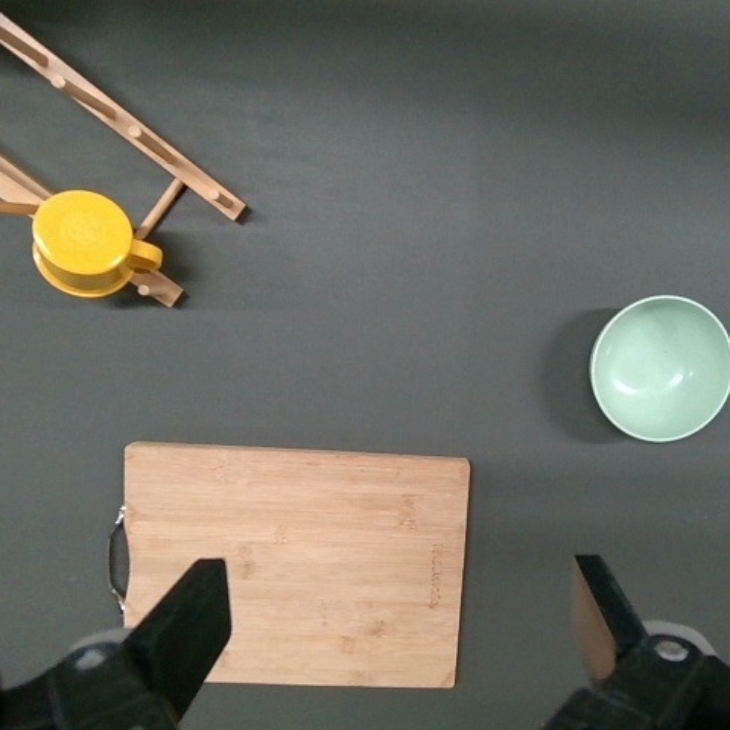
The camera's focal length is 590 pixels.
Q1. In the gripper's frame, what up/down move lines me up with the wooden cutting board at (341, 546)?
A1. 14.7 centimeters down

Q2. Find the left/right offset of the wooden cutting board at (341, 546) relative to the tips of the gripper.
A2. 8.7 centimeters left

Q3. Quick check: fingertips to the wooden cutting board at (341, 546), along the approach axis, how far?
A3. 40.5 centimeters

